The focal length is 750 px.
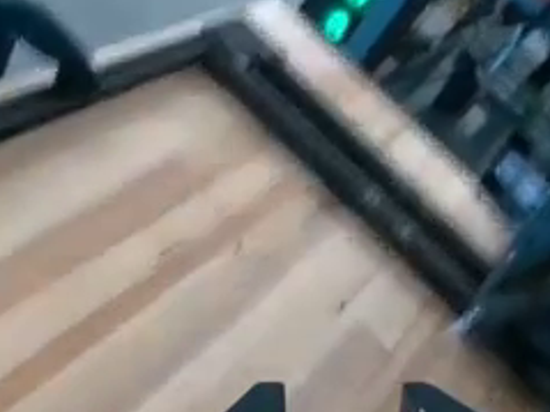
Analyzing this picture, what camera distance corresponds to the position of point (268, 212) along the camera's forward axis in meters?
0.578

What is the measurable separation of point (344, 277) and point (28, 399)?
26.8 centimetres

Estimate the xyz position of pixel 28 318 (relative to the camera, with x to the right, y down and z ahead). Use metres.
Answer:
(-0.138, 0.063, 0.413)

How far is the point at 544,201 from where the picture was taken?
0.420 meters

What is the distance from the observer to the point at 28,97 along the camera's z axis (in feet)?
1.671

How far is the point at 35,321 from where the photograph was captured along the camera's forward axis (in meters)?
0.415

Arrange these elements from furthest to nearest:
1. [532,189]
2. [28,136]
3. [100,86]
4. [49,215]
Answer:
[100,86], [28,136], [49,215], [532,189]

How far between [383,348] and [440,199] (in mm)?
207

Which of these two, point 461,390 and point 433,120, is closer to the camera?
point 461,390

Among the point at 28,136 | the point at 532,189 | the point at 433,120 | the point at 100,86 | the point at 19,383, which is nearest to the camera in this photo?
the point at 19,383

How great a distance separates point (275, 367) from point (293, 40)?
0.382 metres

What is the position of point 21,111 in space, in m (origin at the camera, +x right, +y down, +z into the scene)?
(-0.165, -0.060, 0.497)

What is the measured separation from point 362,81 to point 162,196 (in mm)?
320

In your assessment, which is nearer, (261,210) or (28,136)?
(28,136)

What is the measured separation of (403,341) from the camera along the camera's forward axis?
21.99 inches

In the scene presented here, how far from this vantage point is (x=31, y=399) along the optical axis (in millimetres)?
383

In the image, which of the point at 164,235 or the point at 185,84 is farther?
the point at 185,84

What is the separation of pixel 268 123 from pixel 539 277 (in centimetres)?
30.2

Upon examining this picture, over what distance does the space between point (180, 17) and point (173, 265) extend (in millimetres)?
1997

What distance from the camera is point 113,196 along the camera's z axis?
506mm

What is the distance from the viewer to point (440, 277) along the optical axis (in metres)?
0.615

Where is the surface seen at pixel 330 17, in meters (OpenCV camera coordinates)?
(0.162, -0.543, 2.244)

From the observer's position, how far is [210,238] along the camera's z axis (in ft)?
1.731
